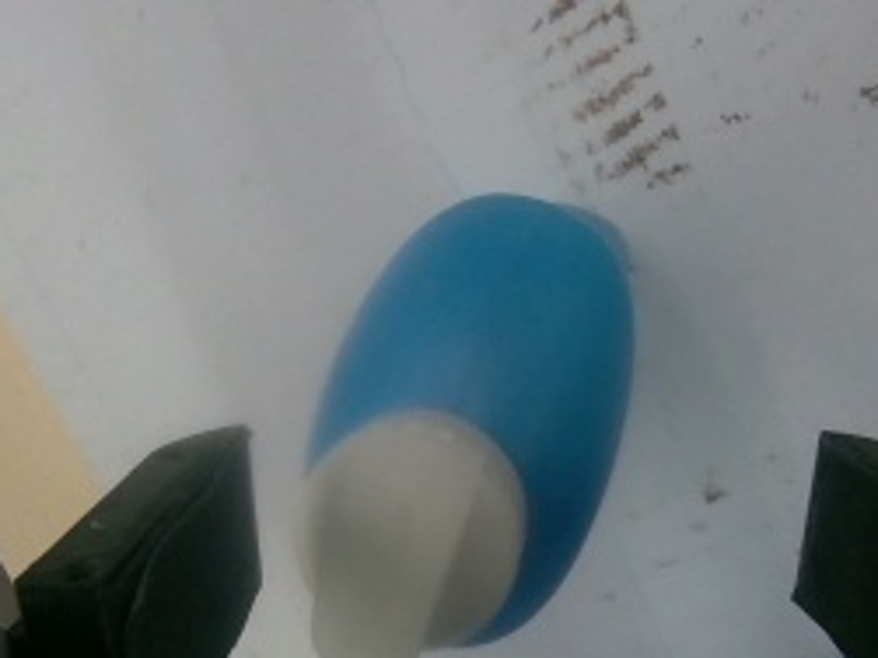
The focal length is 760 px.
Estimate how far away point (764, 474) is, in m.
0.280
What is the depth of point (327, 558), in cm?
10.4
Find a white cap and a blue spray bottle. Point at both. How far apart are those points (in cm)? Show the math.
White cap: at (411, 530), depth ≈ 10.2 cm
Blue spray bottle: at (480, 379), depth ≈ 11.8 cm
Gap in the image plane ≈ 2.3 cm
Depth gap = 11.8 − 10.2 = 1.6 cm
Straight-line distance = √(gap in the image plane² + depth gap²) = √(2.3² + 1.6²) = 2.8 cm
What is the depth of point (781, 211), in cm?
25.7
